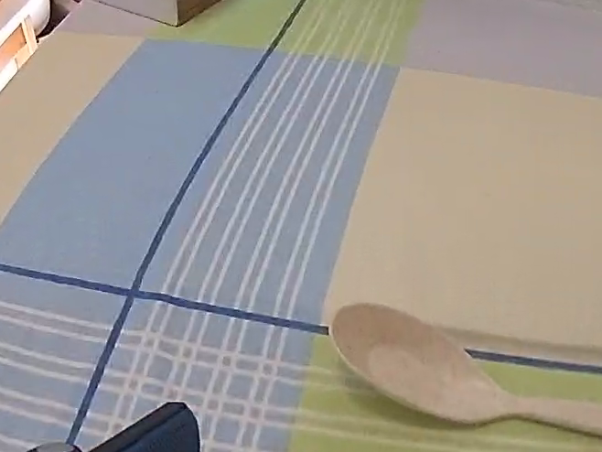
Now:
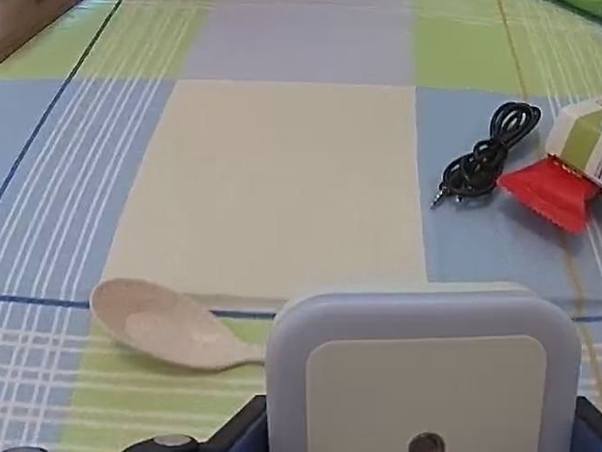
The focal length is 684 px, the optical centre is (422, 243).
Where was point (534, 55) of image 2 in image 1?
out of view
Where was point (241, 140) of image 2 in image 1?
[482, 146]
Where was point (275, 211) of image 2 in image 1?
[530, 236]
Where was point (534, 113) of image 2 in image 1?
out of view
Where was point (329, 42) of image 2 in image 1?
[563, 47]
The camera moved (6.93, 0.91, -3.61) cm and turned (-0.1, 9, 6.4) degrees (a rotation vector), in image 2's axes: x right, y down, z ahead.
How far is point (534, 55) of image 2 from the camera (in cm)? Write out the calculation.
Same point in image 1: out of view, so can't triangulate
Depth: about 45.7 cm
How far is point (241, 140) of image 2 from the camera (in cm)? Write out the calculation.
Same point in image 1: (482, 146)
Lens distortion: too large to triangulate
Depth: about 35.1 cm
